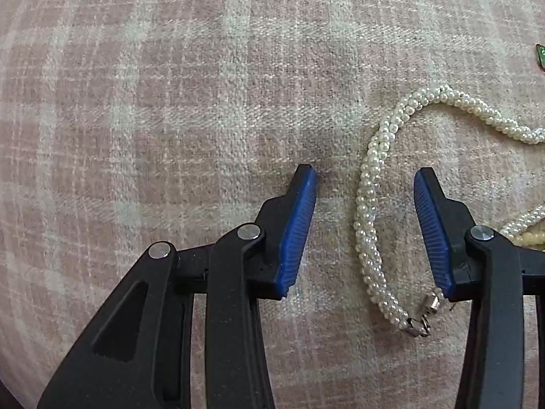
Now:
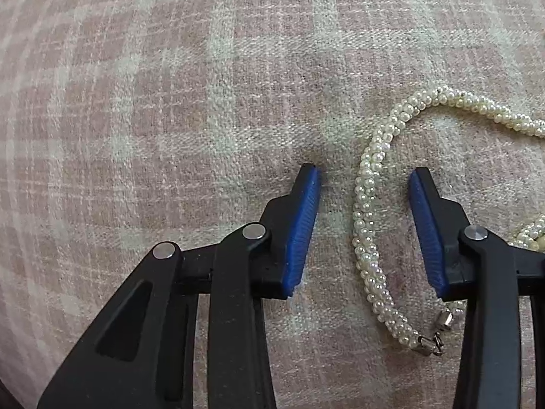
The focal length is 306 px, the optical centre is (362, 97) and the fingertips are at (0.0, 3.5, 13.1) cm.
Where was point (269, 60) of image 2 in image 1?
[284, 42]
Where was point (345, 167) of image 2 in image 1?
[352, 152]
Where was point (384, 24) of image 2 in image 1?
[394, 21]
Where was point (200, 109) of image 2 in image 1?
[211, 84]
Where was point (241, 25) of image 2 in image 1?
[258, 4]
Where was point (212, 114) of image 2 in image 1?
[223, 90]
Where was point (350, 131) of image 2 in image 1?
[358, 118]
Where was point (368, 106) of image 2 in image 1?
[374, 97]
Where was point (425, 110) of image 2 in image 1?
[427, 106]
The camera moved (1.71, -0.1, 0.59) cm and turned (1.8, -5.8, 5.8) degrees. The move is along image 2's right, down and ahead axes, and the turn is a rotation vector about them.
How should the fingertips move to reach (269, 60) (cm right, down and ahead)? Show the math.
Match in image 1: (284, 42)
Lens distortion: small
Without the rotation = (284, 42) rotated by (-1.8, 5.8, -5.8) degrees = (312, 59)
Disparity in x = 312 − 269 = 43 px
Pixels from centre = 312 − 362 = -50 px
Depth = (focal length × move right − pixels from centre × move ahead) ÷ disparity = (306 × 1.71 − (-50) × 0.59) ÷ 43 = (523.26 − (-29.5)) ÷ 43 = 552.76 ÷ 43 = 12.9 cm
Right of the camera = (x − centre x) × depth ÷ focal length = (269 − 362) × 12.9 ÷ 306 = -3.9 cm
Down from the camera = (y − centre y) × depth ÷ focal length = (60 − 97) × 12.9 ÷ 306 = -1.6 cm
From the fingertips = (right, down, depth) − fingertips = (-3.9, -1.6, 12.9) − (0.0, 3.5, 13.1) = (-3.9, -5.1, -0.2) cm
Would the fingertips close on that exact spot? no
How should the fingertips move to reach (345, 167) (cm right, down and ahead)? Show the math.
Match in image 1: (352, 152)
Lens distortion: small
Without the rotation = (352, 152) rotated by (-1.8, 5.8, -5.8) degrees = (389, 161)
Disparity in x = 389 − 345 = 44 px
Pixels from centre = 389 − 362 = 27 px
Depth = (focal length × move right − pixels from centre × move ahead) ÷ disparity = (306 × 1.71 − 27 × 0.59) ÷ 44 = (523.26 − 15.93) ÷ 44 = 507.33 ÷ 44 = 11.5 cm
Right of the camera = (x − centre x) × depth ÷ focal length = (345 − 362) × 11.5 ÷ 306 = -0.6 cm
Down from the camera = (y − centre y) × depth ÷ focal length = (167 − 97) × 11.5 ÷ 306 = 2.6 cm
From the fingertips = (right, down, depth) − fingertips = (-0.6, 2.6, 11.5) − (0.0, 3.5, 13.1) = (-0.6, -0.9, -1.6) cm
Would the fingertips close on that exact spot? maybe
